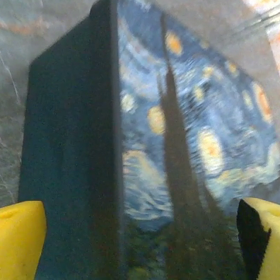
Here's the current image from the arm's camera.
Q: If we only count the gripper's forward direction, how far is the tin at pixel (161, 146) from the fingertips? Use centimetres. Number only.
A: 2.1
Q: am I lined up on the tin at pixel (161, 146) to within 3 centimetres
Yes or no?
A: yes
